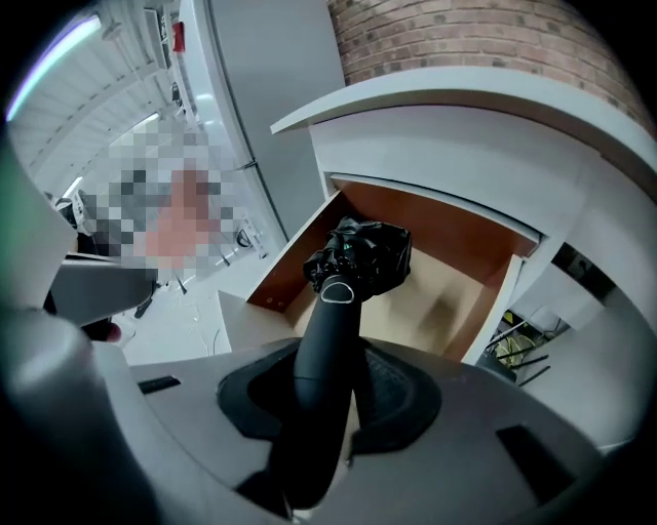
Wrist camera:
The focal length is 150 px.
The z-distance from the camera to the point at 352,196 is 26 cm.
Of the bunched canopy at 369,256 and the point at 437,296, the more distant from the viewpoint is the point at 437,296.
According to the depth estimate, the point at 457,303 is 19 cm from the camera.
